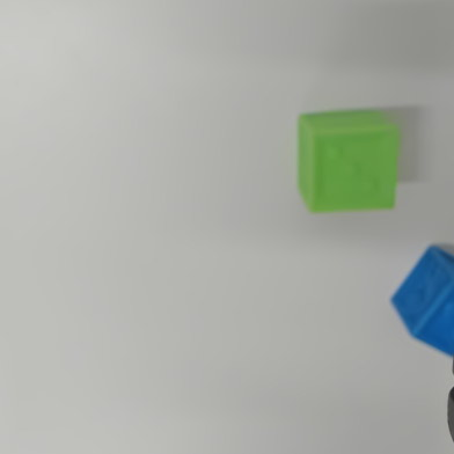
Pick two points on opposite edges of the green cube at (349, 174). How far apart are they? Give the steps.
Actual size ≈ 7.0 cm
Opposite edges: (349, 111), (349, 211)
Size in the image = 211 − 111 = 100 px
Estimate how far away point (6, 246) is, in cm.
43.7
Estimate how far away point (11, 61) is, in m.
0.396
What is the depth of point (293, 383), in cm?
48.2
